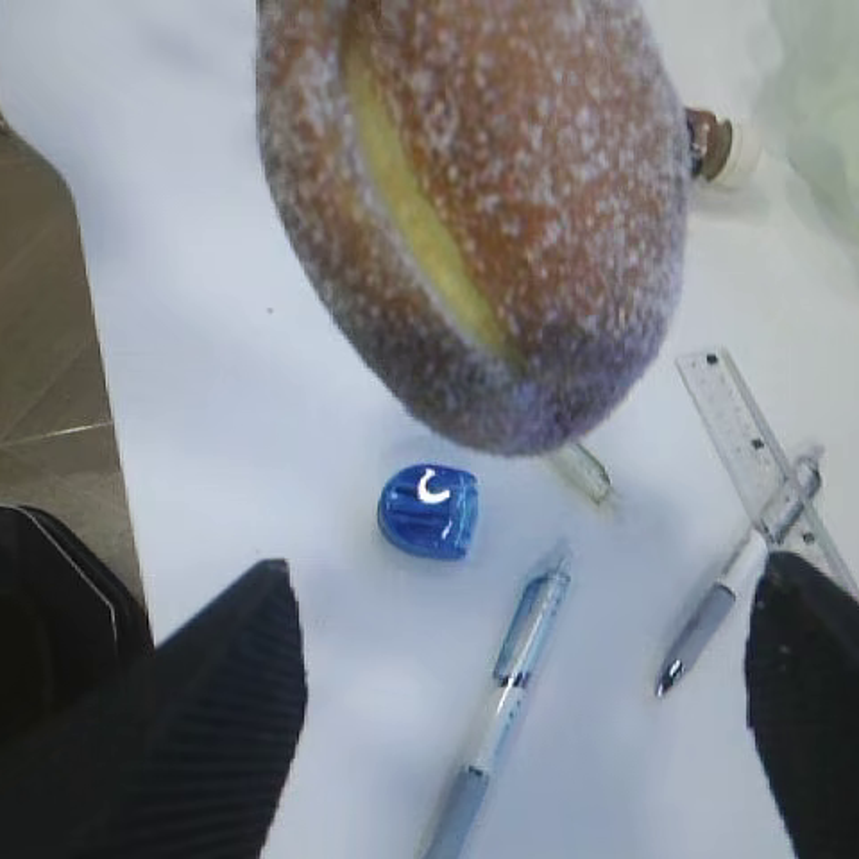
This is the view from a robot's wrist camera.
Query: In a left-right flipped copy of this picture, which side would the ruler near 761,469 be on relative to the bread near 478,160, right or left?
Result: Left
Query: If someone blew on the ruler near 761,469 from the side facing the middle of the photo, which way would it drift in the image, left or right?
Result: Right
